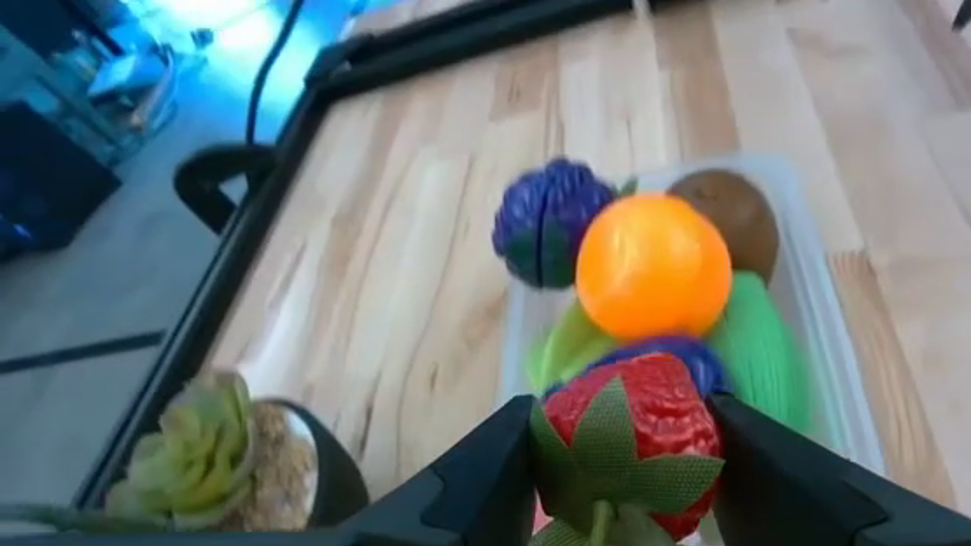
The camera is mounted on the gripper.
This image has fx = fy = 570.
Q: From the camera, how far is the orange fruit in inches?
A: 7.1 inches.
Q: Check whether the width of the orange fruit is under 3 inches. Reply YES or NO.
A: YES
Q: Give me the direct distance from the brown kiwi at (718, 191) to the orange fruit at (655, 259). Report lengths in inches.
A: Around 2.4 inches.
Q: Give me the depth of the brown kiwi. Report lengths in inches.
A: Around 8.7 inches.
